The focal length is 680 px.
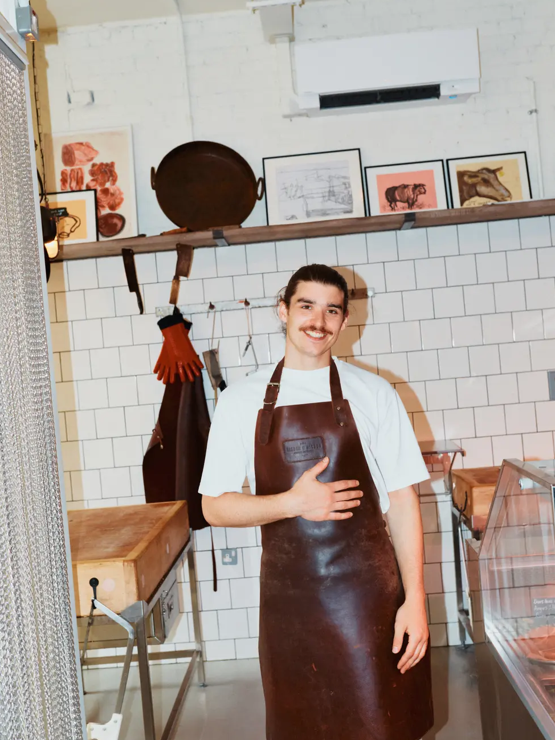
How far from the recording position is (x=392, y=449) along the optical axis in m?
1.85

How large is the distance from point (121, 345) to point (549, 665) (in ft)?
8.53

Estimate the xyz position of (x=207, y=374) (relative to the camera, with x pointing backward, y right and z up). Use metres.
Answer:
(-3.56, -0.36, -0.02)

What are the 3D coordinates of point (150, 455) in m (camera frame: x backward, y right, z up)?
(-3.48, -0.65, -0.44)

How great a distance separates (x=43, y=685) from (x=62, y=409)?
112 inches

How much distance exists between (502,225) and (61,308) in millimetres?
2332

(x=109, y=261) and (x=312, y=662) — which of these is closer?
(x=312, y=662)

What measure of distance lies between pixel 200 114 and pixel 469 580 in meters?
2.61

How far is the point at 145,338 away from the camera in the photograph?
3.55 meters

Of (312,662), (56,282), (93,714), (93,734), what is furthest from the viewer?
(56,282)

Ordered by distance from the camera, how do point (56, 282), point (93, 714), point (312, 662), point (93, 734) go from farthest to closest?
point (56, 282)
point (93, 714)
point (93, 734)
point (312, 662)

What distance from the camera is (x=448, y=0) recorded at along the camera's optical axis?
3.48 m

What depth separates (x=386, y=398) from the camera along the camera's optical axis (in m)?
1.89

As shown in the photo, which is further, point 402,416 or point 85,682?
point 85,682

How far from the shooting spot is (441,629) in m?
3.52

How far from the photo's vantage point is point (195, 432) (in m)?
3.42

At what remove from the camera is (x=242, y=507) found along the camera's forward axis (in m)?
1.76

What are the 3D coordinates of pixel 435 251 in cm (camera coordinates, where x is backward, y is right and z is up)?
(-351, 82, 61)

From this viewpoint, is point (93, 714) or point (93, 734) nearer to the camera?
point (93, 734)

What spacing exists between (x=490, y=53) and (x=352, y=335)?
159cm

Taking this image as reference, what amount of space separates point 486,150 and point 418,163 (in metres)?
0.36

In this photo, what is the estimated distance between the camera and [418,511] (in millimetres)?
1841

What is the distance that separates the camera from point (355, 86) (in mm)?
3250
